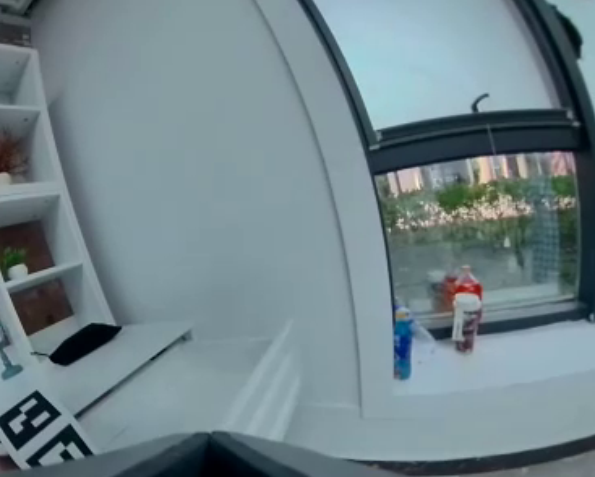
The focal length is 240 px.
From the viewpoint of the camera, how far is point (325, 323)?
0.650 meters

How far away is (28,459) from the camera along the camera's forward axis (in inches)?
2.29

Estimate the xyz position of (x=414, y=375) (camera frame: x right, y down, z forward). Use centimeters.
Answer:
(39.0, 39.4, 70.1)

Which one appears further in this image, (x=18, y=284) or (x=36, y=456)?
(x=18, y=284)

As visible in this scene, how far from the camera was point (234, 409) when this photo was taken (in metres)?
0.227

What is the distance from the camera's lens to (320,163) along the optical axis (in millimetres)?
619

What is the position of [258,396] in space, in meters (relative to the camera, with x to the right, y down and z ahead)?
(-0.040, 0.203, 0.275)

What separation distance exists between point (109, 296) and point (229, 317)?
49.6cm

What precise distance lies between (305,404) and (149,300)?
0.625m

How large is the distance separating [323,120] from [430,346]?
0.771 metres

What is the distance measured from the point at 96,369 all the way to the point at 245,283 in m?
0.435

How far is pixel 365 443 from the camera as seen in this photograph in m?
0.659

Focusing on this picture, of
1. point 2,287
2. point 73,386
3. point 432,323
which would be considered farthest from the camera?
point 432,323

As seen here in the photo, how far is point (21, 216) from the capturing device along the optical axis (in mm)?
492

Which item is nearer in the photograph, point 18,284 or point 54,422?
point 54,422

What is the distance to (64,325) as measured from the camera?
1.877 ft

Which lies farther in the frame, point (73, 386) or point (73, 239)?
point (73, 239)

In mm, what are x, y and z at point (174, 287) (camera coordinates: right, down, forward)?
(-374, 142, 679)

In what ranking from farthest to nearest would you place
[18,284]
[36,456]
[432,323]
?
[432,323] → [18,284] → [36,456]

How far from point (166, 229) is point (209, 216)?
14.9cm

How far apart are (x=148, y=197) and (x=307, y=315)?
22.81 inches

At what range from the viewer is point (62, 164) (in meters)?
0.675

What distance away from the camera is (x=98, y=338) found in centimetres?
44.9
